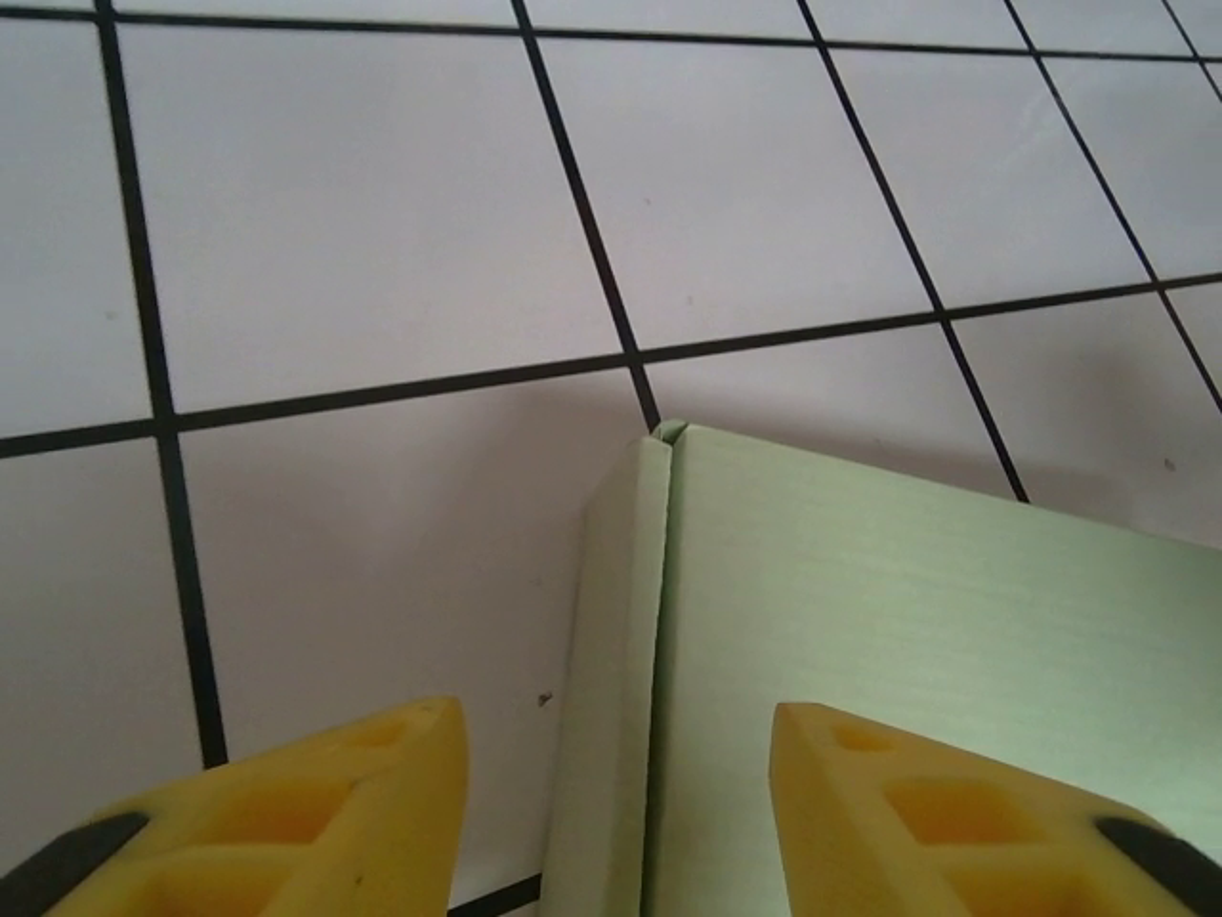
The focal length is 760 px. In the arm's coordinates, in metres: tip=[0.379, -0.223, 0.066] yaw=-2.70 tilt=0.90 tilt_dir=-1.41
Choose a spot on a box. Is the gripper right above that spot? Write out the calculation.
Box: at (760, 574)
Going straight down, the gripper lands at: (518, 749)
Error right in the picture ≈ 0.030 m
Error up in the picture ≈ 0.026 m
Picture right, in the arm's axes = (cos(yaw), sin(yaw)) = (cos(-2.70), sin(-2.70)) = (-0.904, -0.427)
Picture up, in the arm's axes = (-sin(yaw), cos(yaw)) = (0.427, -0.904)
Move = error right × picture right + error up × picture up = 0.030 × (-0.904, -0.427) + 0.026 × (0.427, -0.904) = (-0.016, -0.036) m
Goal = tip + move = (0.379, -0.223) + (-0.016, -0.036) = (0.363, -0.259) m
Distance to move = √((-0.016)² + (-0.036)²) = 0.039 m
Lined up (within 0.02 m)? 0.039 ≥ 0.02, so no
